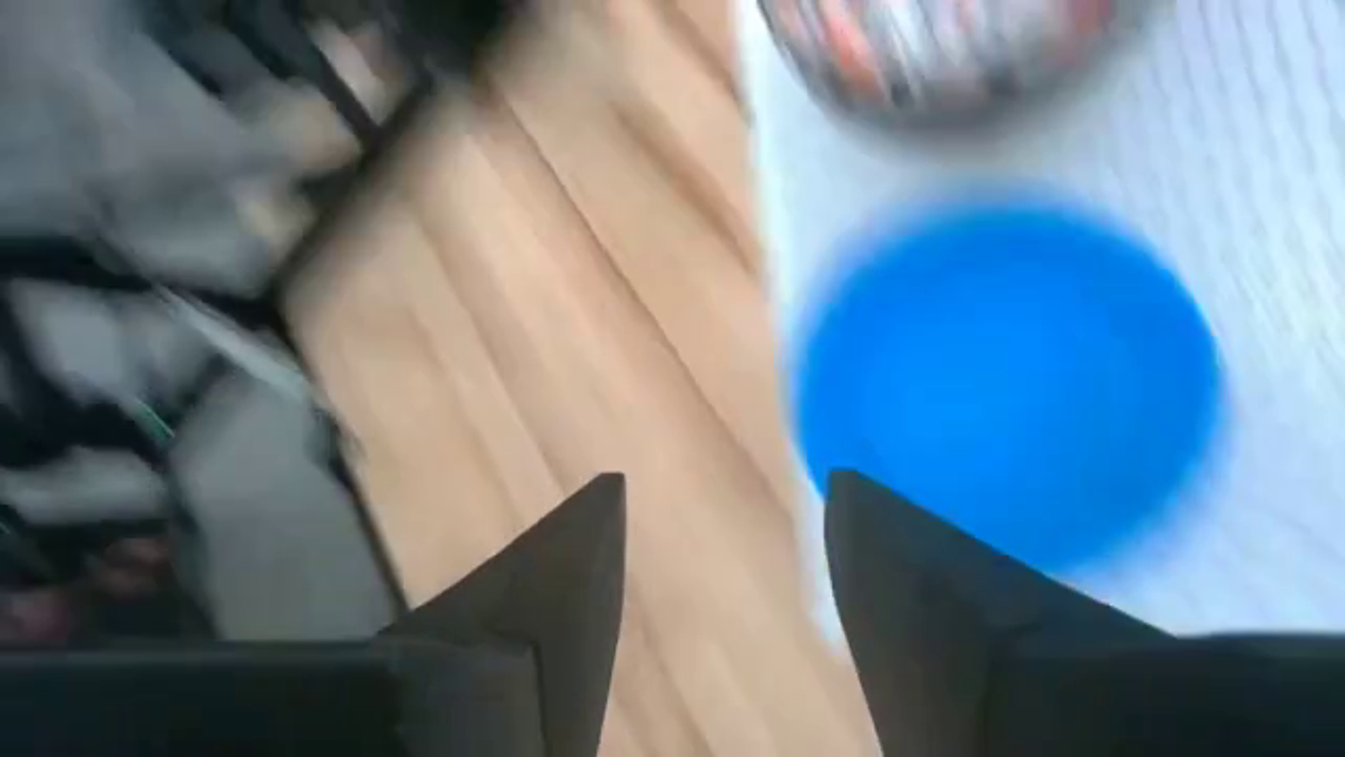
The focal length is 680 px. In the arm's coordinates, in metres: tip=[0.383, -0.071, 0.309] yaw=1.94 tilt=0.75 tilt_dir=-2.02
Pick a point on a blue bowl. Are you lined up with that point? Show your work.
Blue bowl: at (1005, 366)
Spot straight below the gripper: (990, 494)
Gap right in the picture ≈ 0.029 m
Gap up in the picture ≈ 0.041 m
Picture right, in the arm's axes = (cos(yaw), sin(yaw)) = (cos(1.94), sin(1.94)) = (-0.361, 0.933)
Picture up, in the arm's axes = (-sin(yaw), cos(yaw)) = (-0.933, -0.361)
Move = gap right · picture right + gap up · picture up = 0.029 · (-0.361, 0.933) + 0.041 · (-0.933, -0.361) = (-0.049, 0.012) m
Target = tip + move = (0.383, -0.071) + (-0.049, 0.012) = (0.334, -0.059) m
Distance to move = √((-0.049)² + 0.012²) = 0.050 m
Lined up (within 0.02 m)? 0.050 ≥ 0.02, so no
